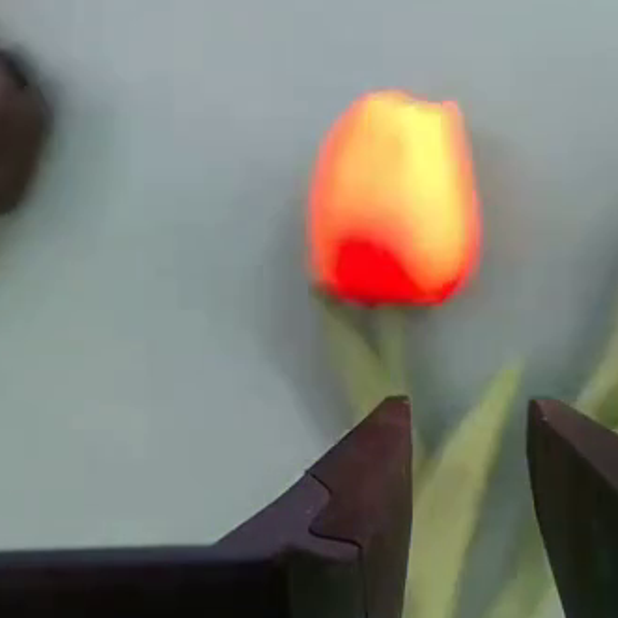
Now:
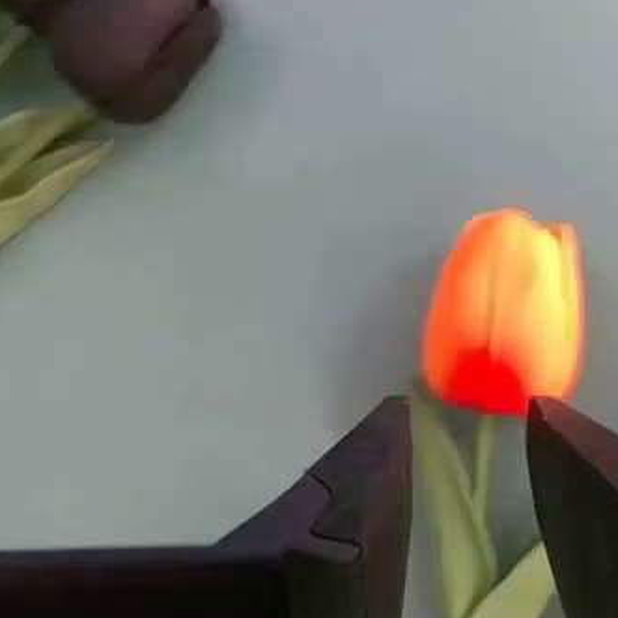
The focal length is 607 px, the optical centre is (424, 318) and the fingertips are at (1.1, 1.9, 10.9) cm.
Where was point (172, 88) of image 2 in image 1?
[19, 175]
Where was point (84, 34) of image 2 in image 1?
out of view
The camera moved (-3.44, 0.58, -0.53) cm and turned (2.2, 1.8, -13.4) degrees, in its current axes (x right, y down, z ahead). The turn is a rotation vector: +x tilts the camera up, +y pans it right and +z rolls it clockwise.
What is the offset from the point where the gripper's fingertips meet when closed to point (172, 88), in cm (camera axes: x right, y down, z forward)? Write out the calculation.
In image 1: (19, 175)
Lens distortion: small
Corrected for the turn = (19, 175) rotated by (-2.2, -1.8, 13.4) degrees = (38, 104)
Parallax in x = 38 - 172 = -134 px
Pixels from centre = 38 - 424 = -386 px
Depth = (focal length × move right - pixels from centre × move ahead) / parallax = (607 × (-3.44) - (-386) × (-0.53)) / (-134) = (-2088.08 - 204.58) / (-134) = -2292.66 / (-134) = 17.1 cm
Right of the camera = (x - centre x) × depth / focal length = (172 - 424) × 17.1 / 607 = -7.1 cm
Down from the camera = (y - centre y) × depth / focal length = (88 - 318) × 17.1 / 607 = -6.5 cm
Offset = (right, down, depth) - fingertips = (-7.1, -6.5, 17.1) - (1.1, 1.9, 10.9) = (-8.2, -8.4, 6.2) cm
Between the fingers? no
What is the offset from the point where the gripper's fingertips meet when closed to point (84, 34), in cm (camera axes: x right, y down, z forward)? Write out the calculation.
In image 1: out of view, so can't triangulate
Depth ≈ 15.2 cm
Right of the camera = (x - centre x) × depth / focal length = (84 - 424) × 15.2 / 607 = -8.5 cm
Down from the camera = (y - centre y) × depth / focal length = (34 - 318) × 15.2 / 607 = -7.1 cm
Offset = (right, down, depth) - fingertips = (-8.5, -7.1, 15.2) - (1.1, 1.9, 10.9) = (-9.6, -9.0, 4.3) cm
Between the fingers? no
